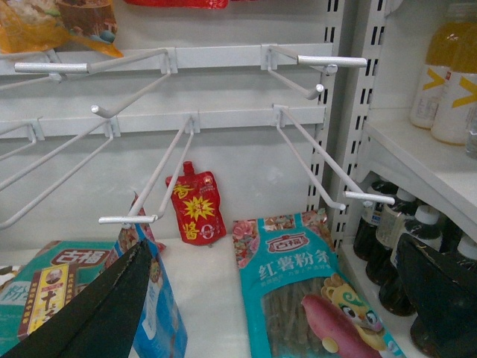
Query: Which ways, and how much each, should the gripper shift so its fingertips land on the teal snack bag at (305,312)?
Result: Right by 8.0 centimeters; down by 29.6 centimeters; forward by 19.7 centimeters
